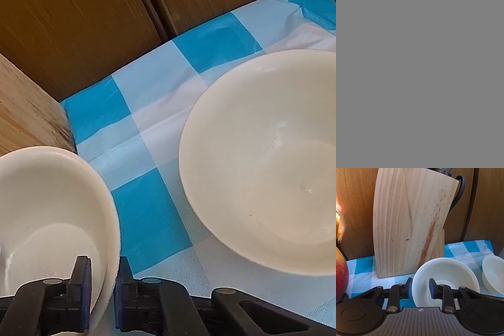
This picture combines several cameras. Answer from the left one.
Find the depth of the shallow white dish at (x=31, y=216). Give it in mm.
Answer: about 168 mm
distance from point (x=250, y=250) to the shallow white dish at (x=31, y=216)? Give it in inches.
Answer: about 4.4 in
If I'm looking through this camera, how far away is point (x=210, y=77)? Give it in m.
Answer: about 0.239 m
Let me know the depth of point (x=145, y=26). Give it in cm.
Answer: about 25.8 cm
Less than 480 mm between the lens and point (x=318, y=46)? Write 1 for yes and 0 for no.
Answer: 1
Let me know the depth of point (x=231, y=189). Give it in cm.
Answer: about 16.4 cm
